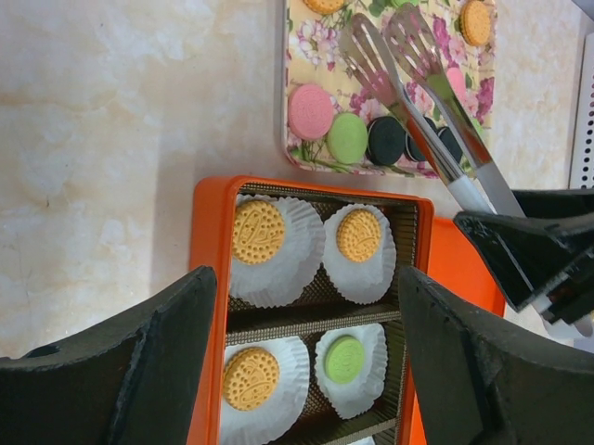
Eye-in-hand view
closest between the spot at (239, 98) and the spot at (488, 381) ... spot at (488, 381)
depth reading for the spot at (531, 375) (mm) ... 61
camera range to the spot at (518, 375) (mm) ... 64
